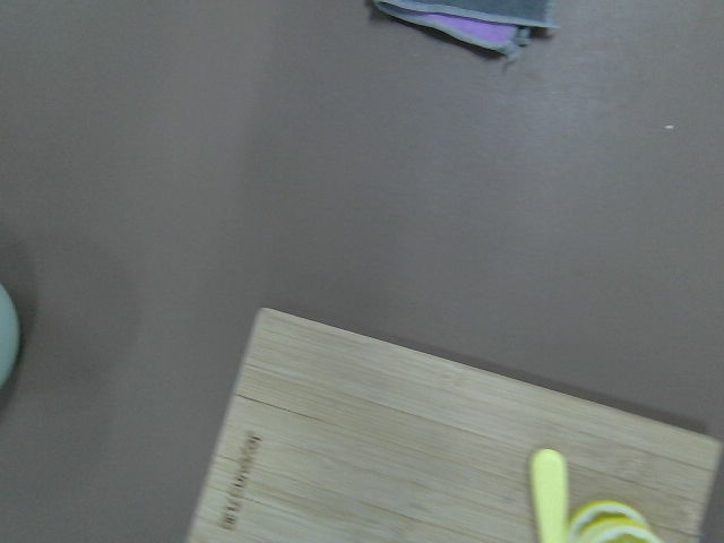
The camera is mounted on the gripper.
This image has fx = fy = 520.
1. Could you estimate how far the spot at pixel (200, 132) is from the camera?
approximately 39.9 centimetres
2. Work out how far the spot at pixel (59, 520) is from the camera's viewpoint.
approximately 39.1 centimetres
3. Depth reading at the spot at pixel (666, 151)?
approximately 37.8 centimetres
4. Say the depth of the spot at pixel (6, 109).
approximately 40.9 centimetres
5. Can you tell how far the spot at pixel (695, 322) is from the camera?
approximately 37.1 centimetres
